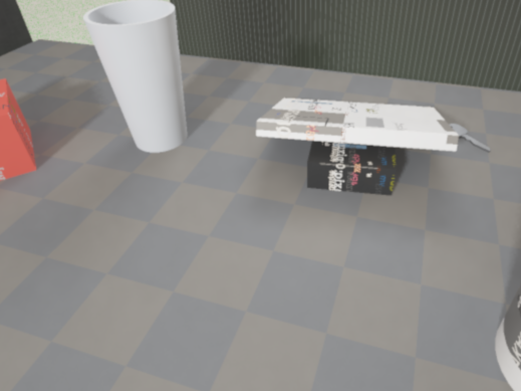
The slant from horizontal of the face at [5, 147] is 90 degrees.
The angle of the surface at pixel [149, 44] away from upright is 5 degrees.
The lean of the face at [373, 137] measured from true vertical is 19 degrees.
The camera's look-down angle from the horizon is 41 degrees.
